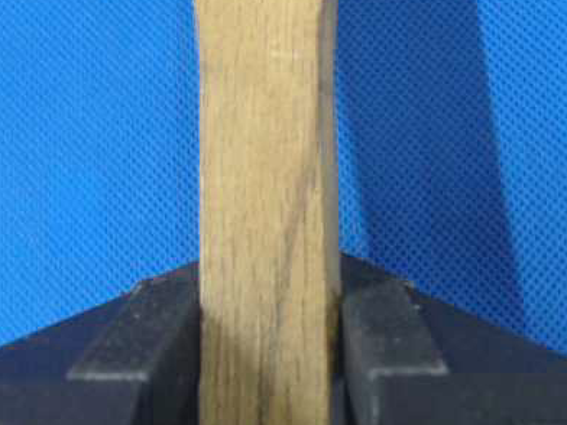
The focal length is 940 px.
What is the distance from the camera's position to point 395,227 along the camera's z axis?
0.159 metres

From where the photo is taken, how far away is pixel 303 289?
0.371 ft

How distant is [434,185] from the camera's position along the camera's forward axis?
0.159 m

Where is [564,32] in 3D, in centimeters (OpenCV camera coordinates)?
(4.8, -3.1, 16.0)

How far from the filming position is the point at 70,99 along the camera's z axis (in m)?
0.172

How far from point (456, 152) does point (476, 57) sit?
0.056 feet

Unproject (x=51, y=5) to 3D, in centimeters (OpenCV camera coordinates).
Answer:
(-4.3, -3.9, 17.6)

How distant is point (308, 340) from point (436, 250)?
2.00 inches

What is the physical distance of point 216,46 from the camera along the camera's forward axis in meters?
0.118

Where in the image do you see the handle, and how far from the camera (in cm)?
[262,138], 11.6 cm

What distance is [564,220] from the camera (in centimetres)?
15.4

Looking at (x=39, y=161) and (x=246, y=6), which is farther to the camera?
(x=39, y=161)

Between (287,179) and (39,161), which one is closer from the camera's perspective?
(287,179)

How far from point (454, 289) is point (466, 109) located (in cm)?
3.1

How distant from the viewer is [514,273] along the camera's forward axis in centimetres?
15.4

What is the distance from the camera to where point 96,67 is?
17.2 centimetres

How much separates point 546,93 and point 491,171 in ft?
0.053
